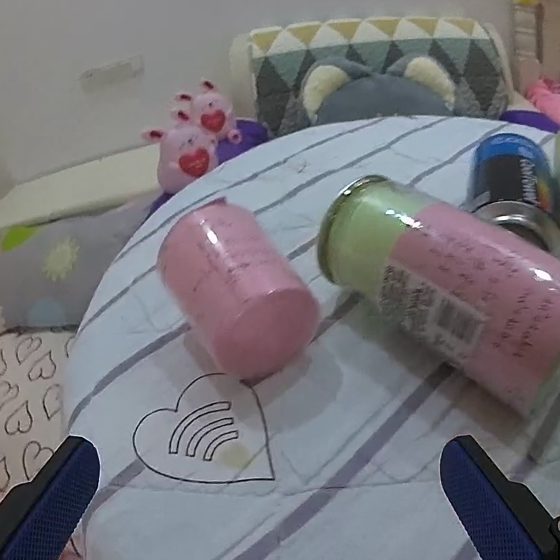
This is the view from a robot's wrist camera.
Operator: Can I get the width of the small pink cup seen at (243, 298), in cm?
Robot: Around 5.2 cm, I'd say.
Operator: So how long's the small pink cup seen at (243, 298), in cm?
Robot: I'd say 8.9 cm.
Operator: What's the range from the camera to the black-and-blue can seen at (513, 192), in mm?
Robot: It's 184 mm away.
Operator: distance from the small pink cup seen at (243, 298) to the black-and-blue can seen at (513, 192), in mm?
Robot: roughly 152 mm
